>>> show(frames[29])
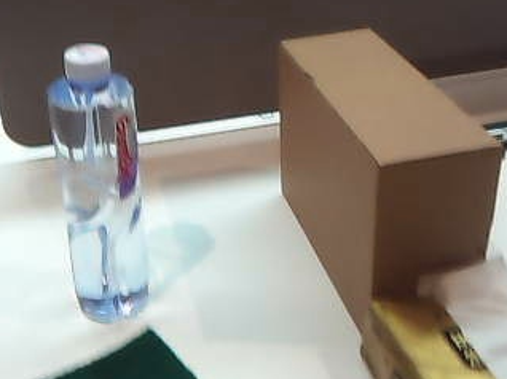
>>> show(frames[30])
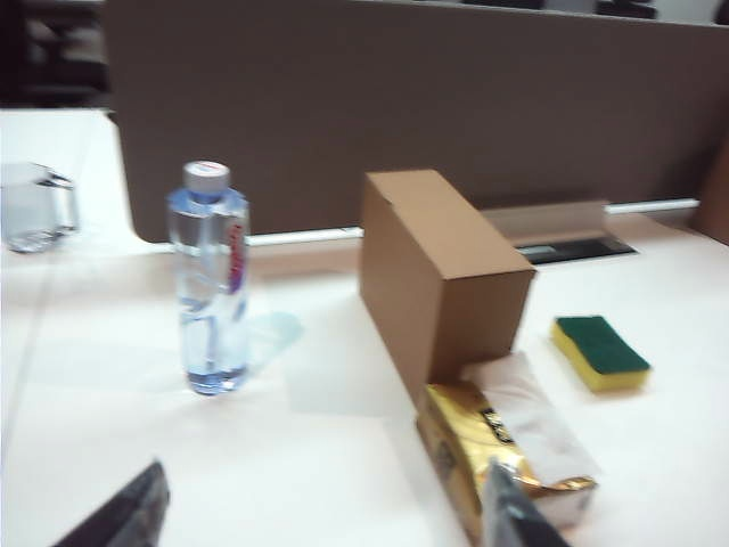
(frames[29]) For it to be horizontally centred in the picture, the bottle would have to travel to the right.
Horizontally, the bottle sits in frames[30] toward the left.
